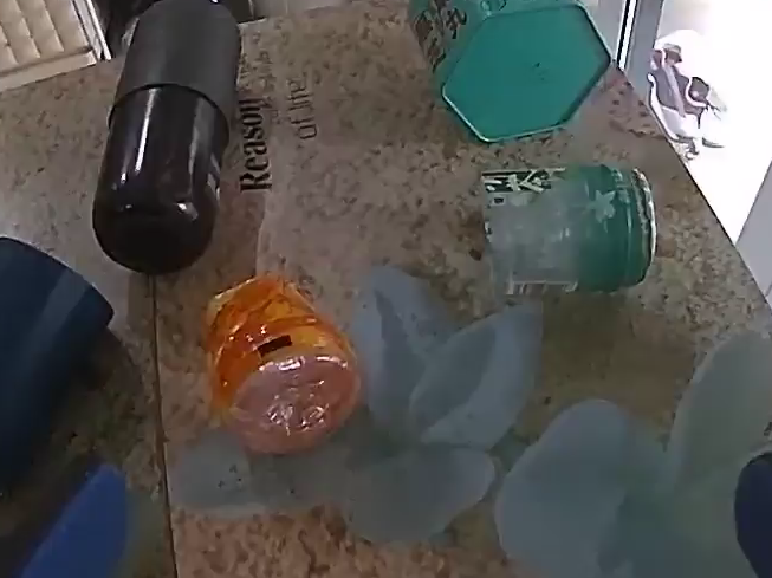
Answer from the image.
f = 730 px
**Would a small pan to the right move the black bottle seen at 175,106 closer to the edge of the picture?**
Yes.

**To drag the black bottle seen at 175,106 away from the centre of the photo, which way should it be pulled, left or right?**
Left.

